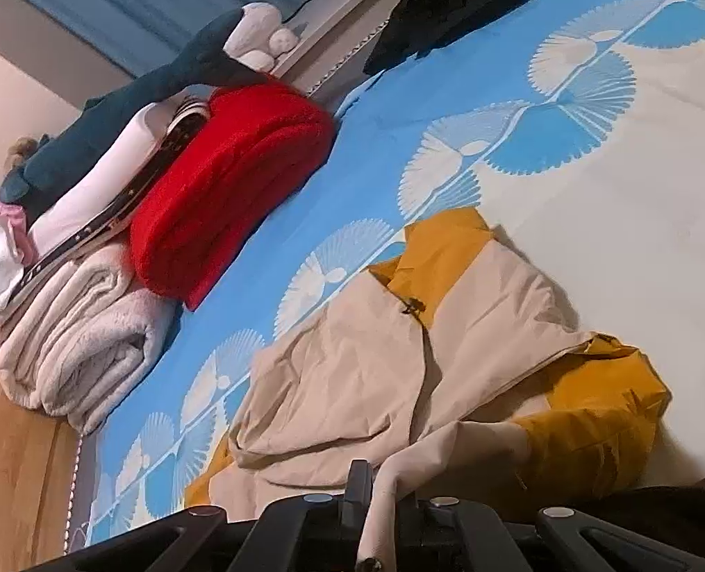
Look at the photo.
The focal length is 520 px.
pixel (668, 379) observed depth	37.5 cm
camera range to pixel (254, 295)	108.0 cm
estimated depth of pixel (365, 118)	115.0 cm
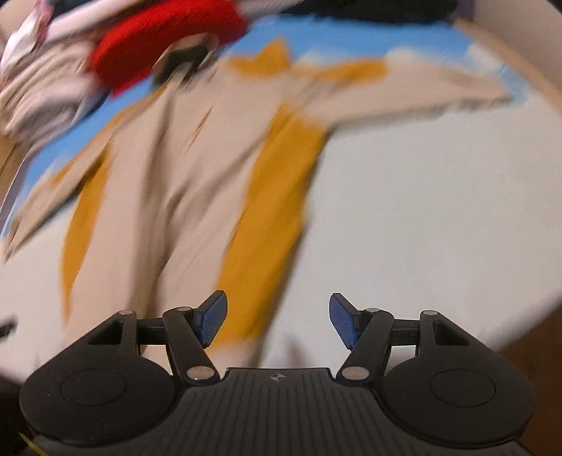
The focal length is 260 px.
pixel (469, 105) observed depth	40.7 cm
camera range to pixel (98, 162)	46.8 cm
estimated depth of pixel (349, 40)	62.5 cm
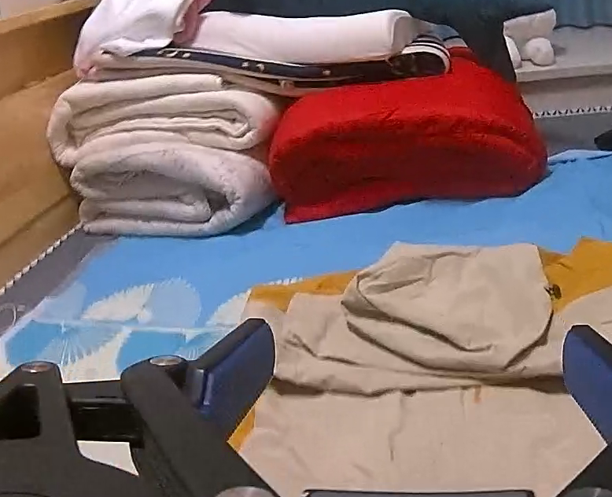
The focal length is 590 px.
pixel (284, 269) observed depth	114.9 cm
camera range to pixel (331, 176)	126.5 cm
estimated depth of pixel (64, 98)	142.5 cm
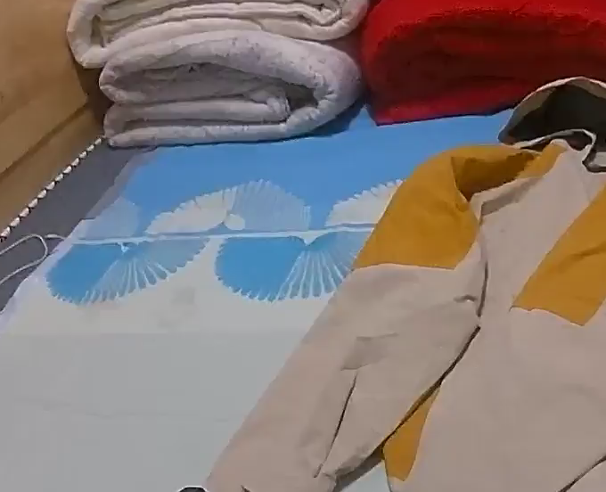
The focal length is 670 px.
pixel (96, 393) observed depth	77.6 cm
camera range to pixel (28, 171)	128.4 cm
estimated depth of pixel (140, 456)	67.6 cm
